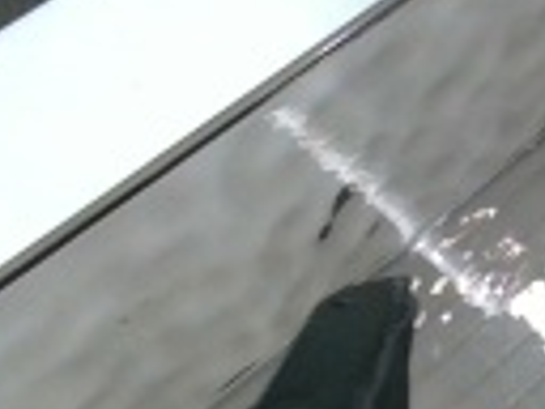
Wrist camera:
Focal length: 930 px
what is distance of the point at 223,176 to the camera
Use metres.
~0.183 m

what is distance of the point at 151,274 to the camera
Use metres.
~0.188 m

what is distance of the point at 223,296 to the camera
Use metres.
~0.206 m

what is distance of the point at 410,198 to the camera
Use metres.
~0.224 m

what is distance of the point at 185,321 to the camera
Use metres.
~0.204 m

